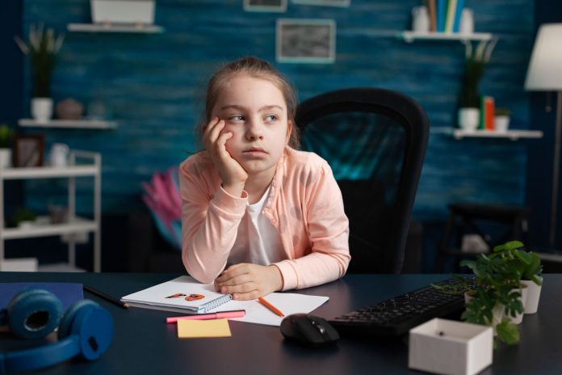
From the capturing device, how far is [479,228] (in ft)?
14.1

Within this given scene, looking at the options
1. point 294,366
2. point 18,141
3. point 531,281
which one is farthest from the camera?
point 18,141

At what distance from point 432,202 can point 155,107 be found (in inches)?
70.8

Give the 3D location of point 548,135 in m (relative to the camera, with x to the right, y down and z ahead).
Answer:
(1.67, -0.32, 4.34)

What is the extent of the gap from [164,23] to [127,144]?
0.75 meters

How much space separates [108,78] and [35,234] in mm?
1091

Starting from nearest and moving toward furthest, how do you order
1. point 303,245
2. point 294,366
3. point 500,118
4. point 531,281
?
point 294,366
point 531,281
point 303,245
point 500,118

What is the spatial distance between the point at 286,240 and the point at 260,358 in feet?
2.00

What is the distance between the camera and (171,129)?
4.20m

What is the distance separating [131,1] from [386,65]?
1563 mm

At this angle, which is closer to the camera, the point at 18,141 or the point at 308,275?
the point at 308,275

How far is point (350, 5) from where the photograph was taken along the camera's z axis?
13.9 feet

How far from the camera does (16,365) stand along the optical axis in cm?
79

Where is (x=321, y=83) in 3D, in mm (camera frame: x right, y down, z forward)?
(249, -634, 4262)

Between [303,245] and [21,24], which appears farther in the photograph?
[21,24]

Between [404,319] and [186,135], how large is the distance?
3.40m

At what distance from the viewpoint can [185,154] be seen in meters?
4.28

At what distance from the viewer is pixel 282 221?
1460mm

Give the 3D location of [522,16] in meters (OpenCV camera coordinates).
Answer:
(1.49, -1.06, 4.31)

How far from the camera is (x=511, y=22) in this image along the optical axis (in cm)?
431

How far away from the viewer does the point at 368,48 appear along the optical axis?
4266 millimetres

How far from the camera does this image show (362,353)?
0.88m

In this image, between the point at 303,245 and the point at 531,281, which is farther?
the point at 303,245
